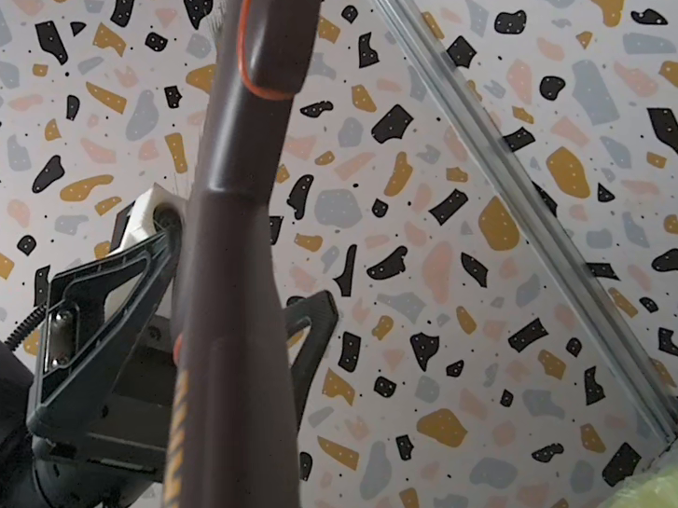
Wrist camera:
| the spot at pixel (84,361) distance from lens | 22.7 centimeters |
| the spot at pixel (50,159) distance to camera | 71.3 centimeters |
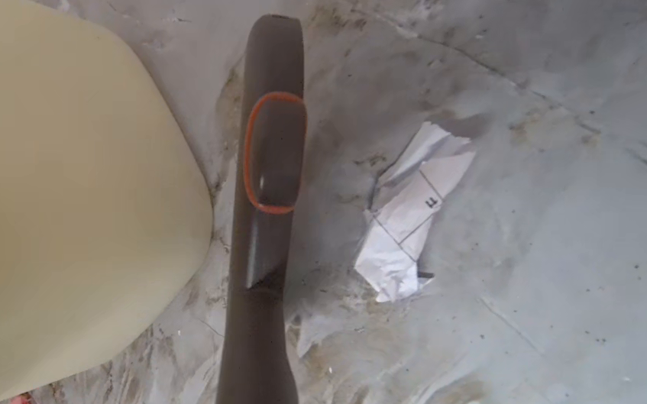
| the spot at pixel (377,145) distance from lens | 24.9 centimeters |
| the spot at pixel (21,401) distance to camera | 42.9 centimeters |
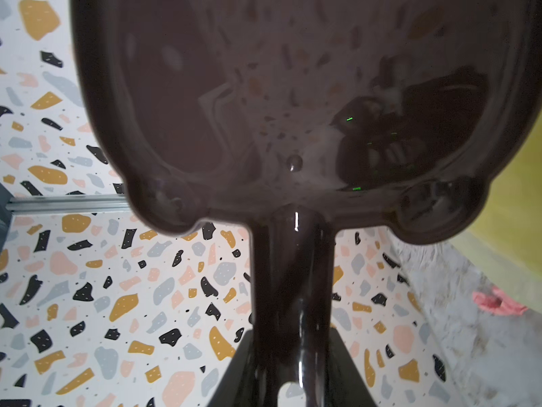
| the spot at pixel (130,290) distance from lens | 54.3 centimeters |
| the spot at pixel (17,143) distance to camera | 51.6 centimeters |
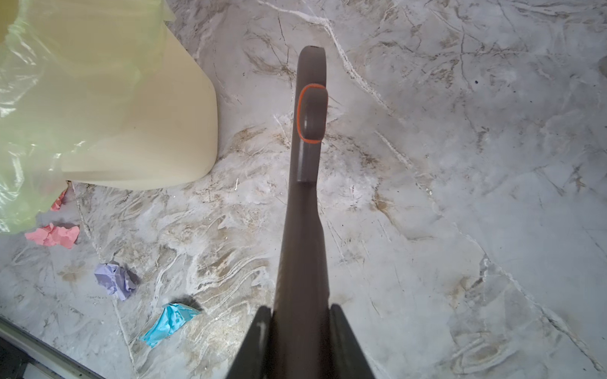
| the spot at pixel (78,185) distance from lens | 46.4 centimeters |
| the spot at pixel (335,16) distance to camera | 40.8 centimeters |
